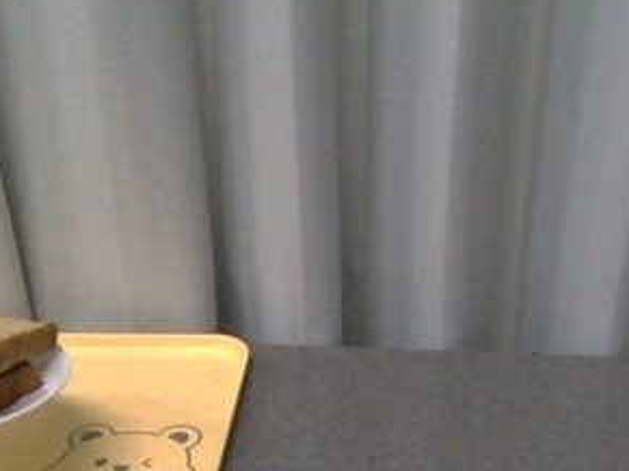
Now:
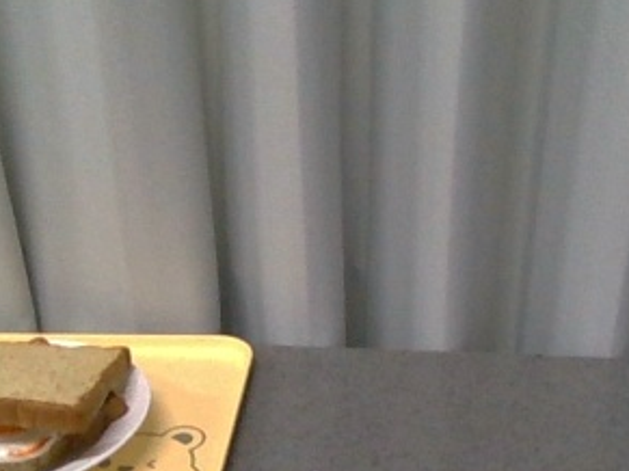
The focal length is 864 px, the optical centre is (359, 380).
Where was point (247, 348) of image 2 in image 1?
[243, 347]
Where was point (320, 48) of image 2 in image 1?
[316, 46]
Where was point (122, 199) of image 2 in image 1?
[117, 198]
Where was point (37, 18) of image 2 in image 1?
[32, 17]
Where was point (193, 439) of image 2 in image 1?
[189, 438]
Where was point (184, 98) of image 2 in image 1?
[180, 97]
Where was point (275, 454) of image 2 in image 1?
[272, 453]
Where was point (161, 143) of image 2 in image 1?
[156, 142]
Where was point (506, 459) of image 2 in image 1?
[503, 457]
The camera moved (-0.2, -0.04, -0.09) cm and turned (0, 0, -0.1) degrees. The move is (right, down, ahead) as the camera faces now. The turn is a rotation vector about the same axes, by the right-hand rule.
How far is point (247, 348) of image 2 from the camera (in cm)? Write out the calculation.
In image 1: (243, 347)
Lens distortion: small
Without the rotation = (243, 347) rotated by (0, 0, 0.1) degrees = (243, 347)
Shift in x = 243 - 247 = -4 px, too small to triangulate
Estimated depth ~ 72.5 cm
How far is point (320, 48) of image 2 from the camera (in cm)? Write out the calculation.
In image 1: (316, 46)
Lens distortion: small
Without the rotation = (316, 46) rotated by (0, 0, 0.1) degrees = (317, 46)
Shift in x = 317 - 320 = -3 px, too small to triangulate
Estimated depth ~ 62.6 cm
